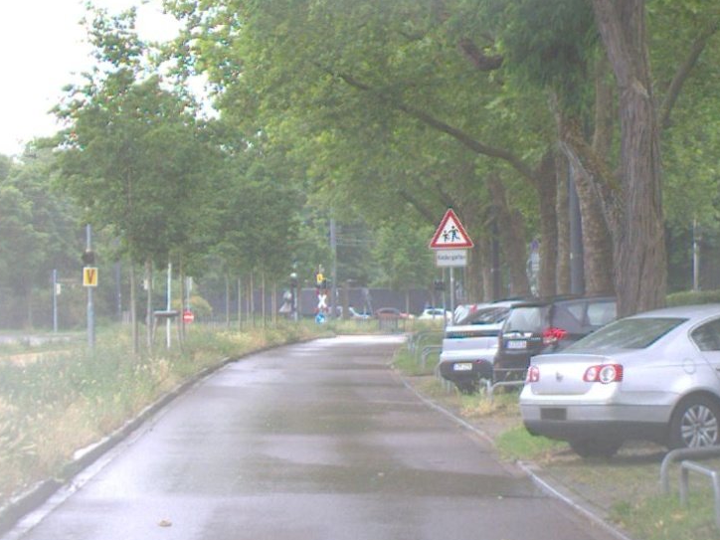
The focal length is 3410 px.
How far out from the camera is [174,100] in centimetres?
6542

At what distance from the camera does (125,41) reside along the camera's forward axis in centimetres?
6429

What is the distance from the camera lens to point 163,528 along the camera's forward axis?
23.2 m

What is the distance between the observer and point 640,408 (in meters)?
32.4

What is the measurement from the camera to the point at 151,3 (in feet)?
213

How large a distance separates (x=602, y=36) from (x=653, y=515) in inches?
1081

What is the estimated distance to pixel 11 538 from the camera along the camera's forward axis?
19.8 m

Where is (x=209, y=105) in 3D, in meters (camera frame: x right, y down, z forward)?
(-3.20, -3.46, 72.25)

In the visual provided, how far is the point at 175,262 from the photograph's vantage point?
237 ft

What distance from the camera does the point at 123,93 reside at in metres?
65.1

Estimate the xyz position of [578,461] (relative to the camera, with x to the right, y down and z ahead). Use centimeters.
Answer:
(212, 185, 3306)

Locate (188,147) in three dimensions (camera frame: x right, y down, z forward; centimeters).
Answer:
(-327, -230, 6483)

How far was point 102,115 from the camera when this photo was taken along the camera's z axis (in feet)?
215
